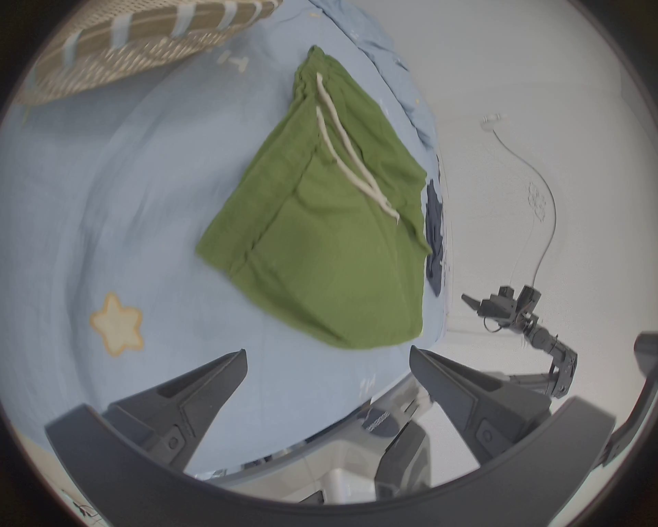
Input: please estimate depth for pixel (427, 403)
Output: approx. 394 mm
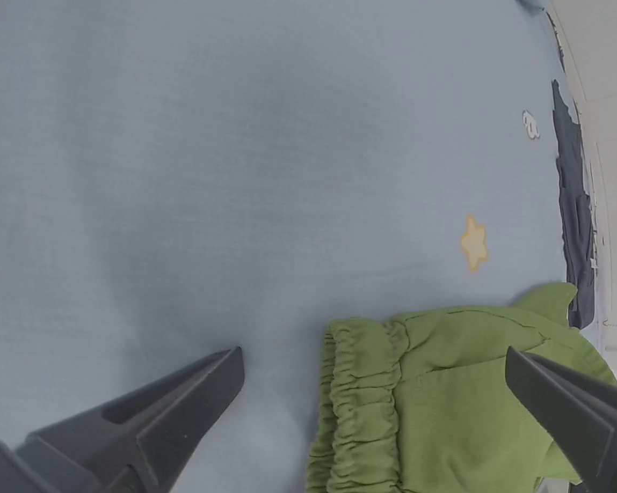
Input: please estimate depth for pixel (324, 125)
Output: approx. 113 mm
